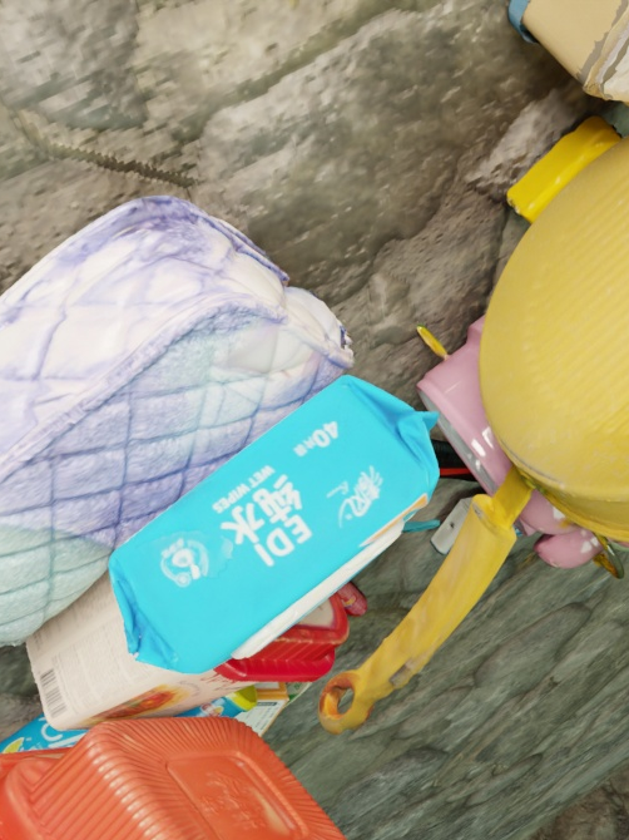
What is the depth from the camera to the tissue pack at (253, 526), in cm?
45.5
